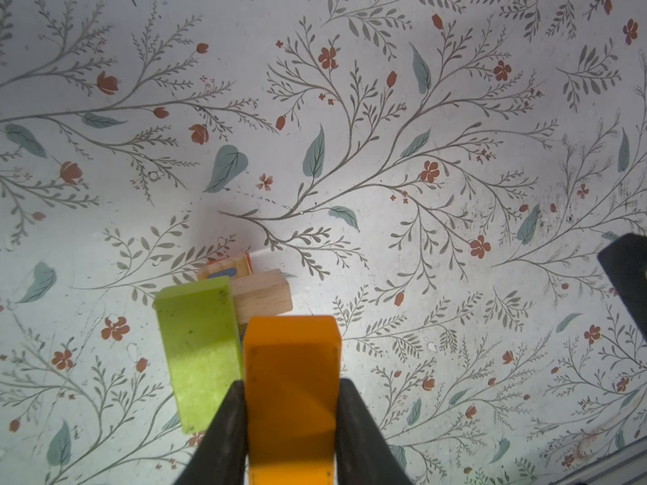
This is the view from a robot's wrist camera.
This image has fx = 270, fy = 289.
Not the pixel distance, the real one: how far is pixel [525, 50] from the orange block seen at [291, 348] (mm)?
Straight-line distance, pixel [525, 50] to the orange block seen at [291, 348]: 276 millimeters.
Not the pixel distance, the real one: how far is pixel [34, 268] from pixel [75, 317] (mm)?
Straight-line distance, pixel [34, 268] to pixel [75, 317]: 36 millimeters.
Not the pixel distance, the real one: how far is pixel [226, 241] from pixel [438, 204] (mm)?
Straight-line distance, pixel [226, 241] to pixel [438, 204]: 163 millimeters.
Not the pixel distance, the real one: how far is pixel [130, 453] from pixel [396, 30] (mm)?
Straight-line distance, pixel [130, 453] to pixel [396, 30]: 333 millimeters.
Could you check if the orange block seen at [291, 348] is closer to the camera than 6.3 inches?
Yes
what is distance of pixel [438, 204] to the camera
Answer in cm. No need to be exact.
Pixel [438, 204] has a depth from the camera of 22 centimeters.
